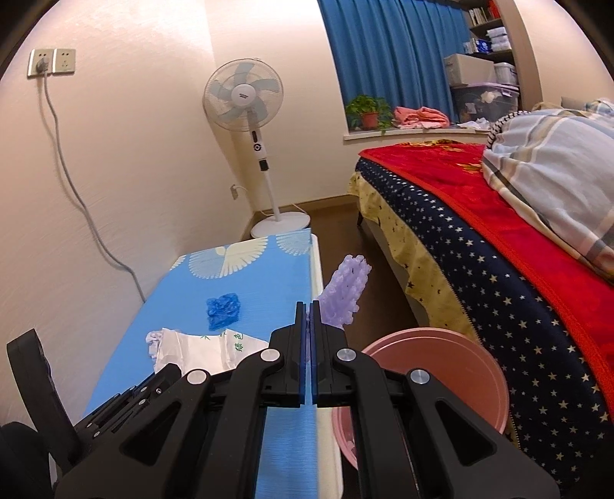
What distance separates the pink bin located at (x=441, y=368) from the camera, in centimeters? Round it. 31cm
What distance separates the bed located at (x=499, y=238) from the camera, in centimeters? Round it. 26cm
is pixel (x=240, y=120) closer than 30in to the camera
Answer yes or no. no
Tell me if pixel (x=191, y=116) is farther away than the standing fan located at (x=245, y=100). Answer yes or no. no
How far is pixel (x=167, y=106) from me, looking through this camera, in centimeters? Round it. 67cm
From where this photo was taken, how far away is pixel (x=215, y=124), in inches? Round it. 45in
